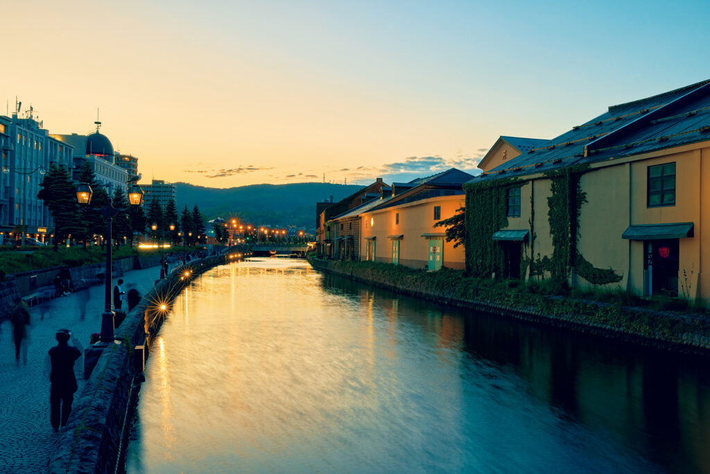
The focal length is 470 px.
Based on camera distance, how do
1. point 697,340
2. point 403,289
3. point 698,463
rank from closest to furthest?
point 698,463, point 697,340, point 403,289

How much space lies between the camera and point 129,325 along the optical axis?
47.1 ft

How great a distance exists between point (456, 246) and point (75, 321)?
26.0 meters

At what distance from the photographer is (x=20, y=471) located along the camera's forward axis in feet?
21.7

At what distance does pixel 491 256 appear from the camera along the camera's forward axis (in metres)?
30.2

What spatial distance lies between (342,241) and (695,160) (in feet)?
169

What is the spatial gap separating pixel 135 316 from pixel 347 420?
9301mm

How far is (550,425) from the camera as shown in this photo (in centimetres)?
1031

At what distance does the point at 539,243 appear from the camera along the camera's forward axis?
26250mm

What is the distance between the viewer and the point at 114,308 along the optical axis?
19531 millimetres

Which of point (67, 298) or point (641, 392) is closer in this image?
point (641, 392)

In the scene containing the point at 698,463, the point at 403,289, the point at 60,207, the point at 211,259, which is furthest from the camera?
the point at 211,259

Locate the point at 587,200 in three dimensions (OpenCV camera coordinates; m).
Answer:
(11.37, -1.76, 22.91)

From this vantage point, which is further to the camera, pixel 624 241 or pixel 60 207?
pixel 60 207

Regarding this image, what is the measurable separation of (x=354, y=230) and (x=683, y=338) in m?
47.4

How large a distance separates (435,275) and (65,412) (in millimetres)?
27542

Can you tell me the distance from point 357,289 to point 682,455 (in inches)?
1343

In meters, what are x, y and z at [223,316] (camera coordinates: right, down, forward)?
(-7.21, 4.34, 25.73)

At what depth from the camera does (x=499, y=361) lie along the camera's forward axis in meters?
16.2

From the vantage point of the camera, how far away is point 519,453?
8.96 meters

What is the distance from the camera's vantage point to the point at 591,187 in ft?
74.3

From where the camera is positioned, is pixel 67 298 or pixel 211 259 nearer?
pixel 67 298

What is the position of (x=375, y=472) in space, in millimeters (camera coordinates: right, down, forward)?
(357, 4097, 8172)
